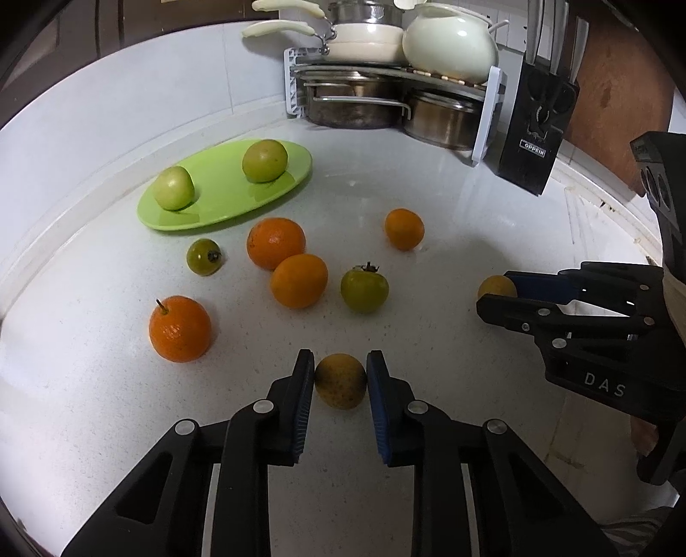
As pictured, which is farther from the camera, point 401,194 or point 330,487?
point 401,194

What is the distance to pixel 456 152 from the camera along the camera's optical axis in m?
0.387

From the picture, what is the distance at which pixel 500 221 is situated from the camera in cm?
25.2

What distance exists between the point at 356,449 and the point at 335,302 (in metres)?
0.095

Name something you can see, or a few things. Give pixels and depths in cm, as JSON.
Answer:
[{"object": "small yellow-brown fruit", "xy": [340, 380], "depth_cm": 11.6}, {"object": "black knife block", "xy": [535, 124], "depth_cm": 24.3}, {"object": "green plate", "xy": [223, 201], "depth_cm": 25.3}]

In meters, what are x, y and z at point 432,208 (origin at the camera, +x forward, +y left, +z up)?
(0.256, -0.097, 0.086)

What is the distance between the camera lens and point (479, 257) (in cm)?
21.0

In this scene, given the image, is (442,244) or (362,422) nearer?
(362,422)

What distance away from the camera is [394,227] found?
0.198 metres

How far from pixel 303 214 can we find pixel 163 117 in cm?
34.4

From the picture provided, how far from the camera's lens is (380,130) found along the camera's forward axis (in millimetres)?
434

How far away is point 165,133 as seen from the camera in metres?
0.318

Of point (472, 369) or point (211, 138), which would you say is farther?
point (211, 138)

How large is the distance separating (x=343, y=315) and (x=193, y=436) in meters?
0.123

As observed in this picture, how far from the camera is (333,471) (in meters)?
0.110

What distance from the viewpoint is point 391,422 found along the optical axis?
0.072 meters

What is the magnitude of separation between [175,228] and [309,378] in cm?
19.4

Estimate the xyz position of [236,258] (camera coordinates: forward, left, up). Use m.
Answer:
(0.204, 0.085, 0.026)
